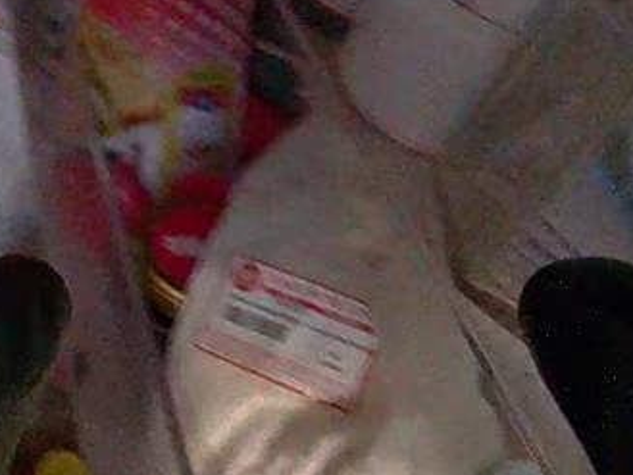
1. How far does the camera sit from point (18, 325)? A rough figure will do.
0.08 meters
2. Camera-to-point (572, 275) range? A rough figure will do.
0.10 meters
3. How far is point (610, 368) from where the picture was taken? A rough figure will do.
0.09 meters
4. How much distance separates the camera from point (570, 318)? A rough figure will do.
0.10 meters
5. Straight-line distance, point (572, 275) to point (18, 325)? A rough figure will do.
0.06 meters
